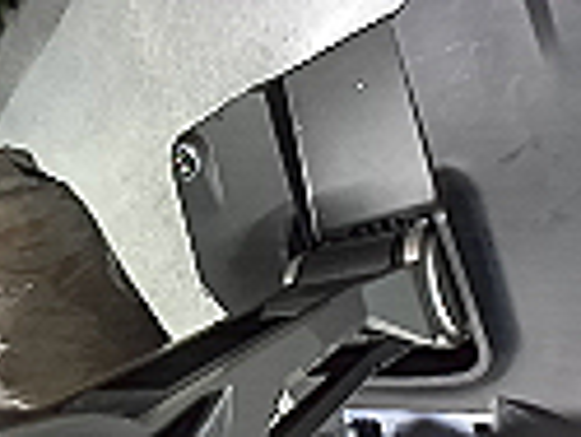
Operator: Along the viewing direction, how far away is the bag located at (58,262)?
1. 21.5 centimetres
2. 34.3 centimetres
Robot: 2
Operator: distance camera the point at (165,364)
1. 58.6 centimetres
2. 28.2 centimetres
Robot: 2
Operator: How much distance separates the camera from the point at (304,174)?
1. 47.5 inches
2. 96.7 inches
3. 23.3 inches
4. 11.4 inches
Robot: 3
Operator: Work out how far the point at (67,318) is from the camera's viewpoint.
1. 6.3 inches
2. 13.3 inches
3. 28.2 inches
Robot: 2
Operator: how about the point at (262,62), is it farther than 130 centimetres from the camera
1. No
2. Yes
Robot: 1
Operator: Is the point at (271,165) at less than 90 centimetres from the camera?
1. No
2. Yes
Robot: 2
